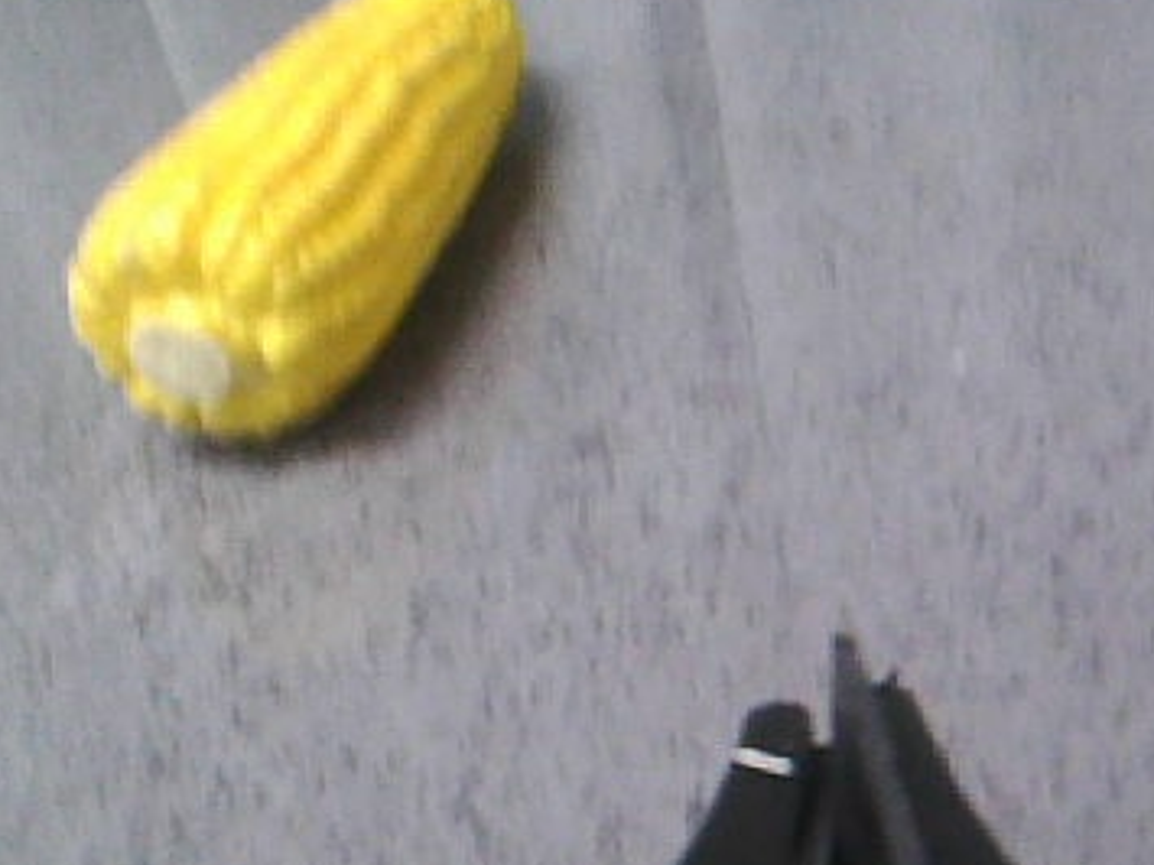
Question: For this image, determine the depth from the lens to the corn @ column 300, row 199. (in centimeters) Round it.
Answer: 28 centimeters

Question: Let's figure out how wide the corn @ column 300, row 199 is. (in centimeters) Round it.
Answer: 6 centimeters

